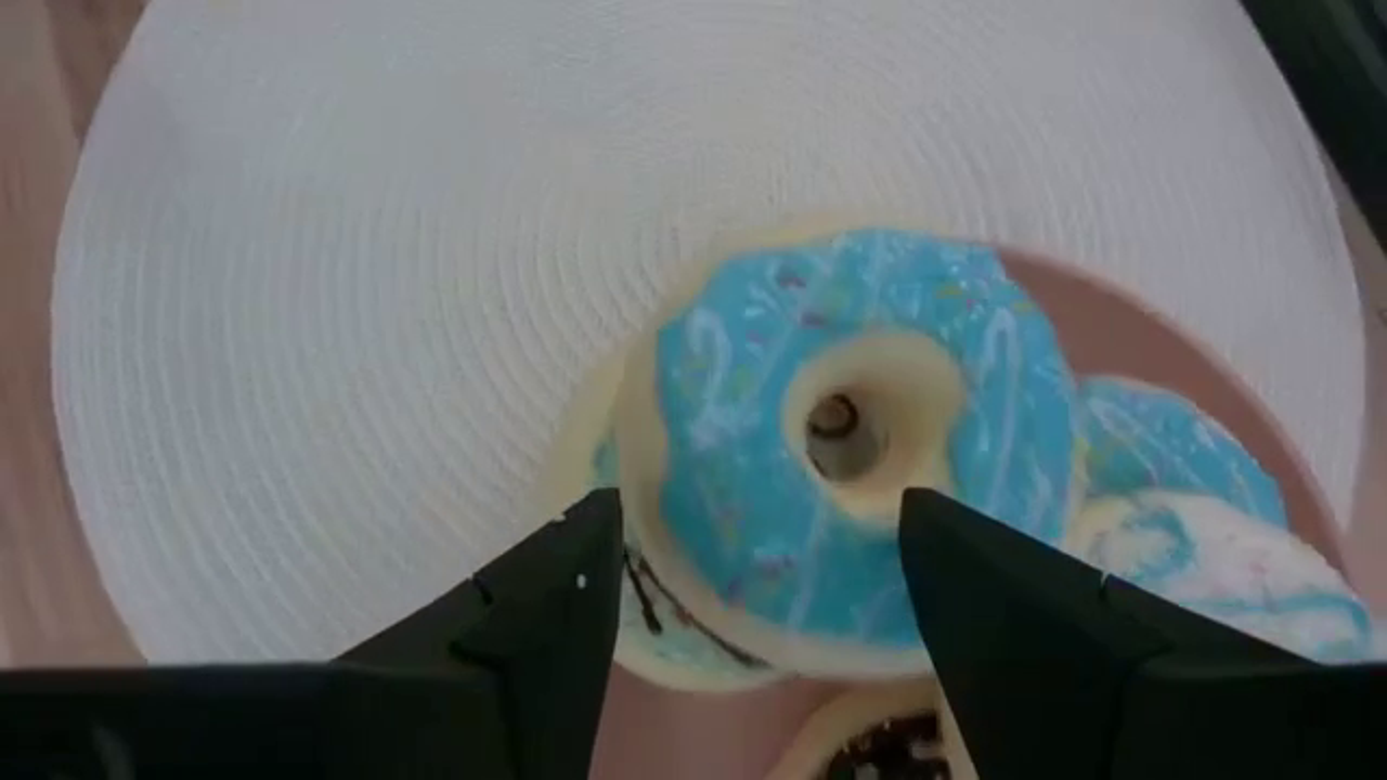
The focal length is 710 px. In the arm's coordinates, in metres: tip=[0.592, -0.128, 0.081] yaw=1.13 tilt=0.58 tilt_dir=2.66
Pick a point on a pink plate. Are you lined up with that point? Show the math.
Pink plate: pixel (1182, 345)
Spot straight below the gripper: (763, 514)
Offset right in the picture ≈ 0.126 m
Offset up in the picture ≈ 0.051 m
Picture right, in the arm's axes = (cos(yaw), sin(yaw)) = (cos(1.13), sin(1.13)) = (0.427, 0.904)
Picture up, in the arm's axes = (-sin(yaw), cos(yaw)) = (-0.904, 0.427)
Move = offset right · picture right + offset up · picture up = 0.126 · (0.427, 0.904) + 0.051 · (-0.904, 0.427) = (0.008, 0.136) m
Target = tip + move = (0.592, -0.128) + (0.008, 0.136) = (0.600, 0.008) m
Distance to move = √(0.008² + 0.136²) = 0.136 m
Lined up (within 0.02 m)? 0.136 ≥ 0.02, so no
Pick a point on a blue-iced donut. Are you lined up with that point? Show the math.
Blue-iced donut: pixel (870, 434)
Spot straight below the gripper: (763, 514)
Offset right in the picture ≈ 0.022 m
Offset up in the picture ≈ 0.016 m
Picture right, in the arm's axes = (cos(yaw), sin(yaw)) = (cos(1.13), sin(1.13)) = (0.427, 0.904)
Picture up, in the arm's axes = (-sin(yaw), cos(yaw)) = (-0.904, 0.427)
Move = offset right · picture right + offset up · picture up = 0.022 · (0.427, 0.904) + 0.016 · (-0.904, 0.427) = (-0.005, 0.027) m
Target = tip + move = (0.592, -0.128) + (-0.005, 0.027) = (0.587, -0.101) m
Distance to move = √((-0.005)² + 0.027²) = 0.027 m
Lined up (within 0.02 m)? 0.027 ≥ 0.02, so no
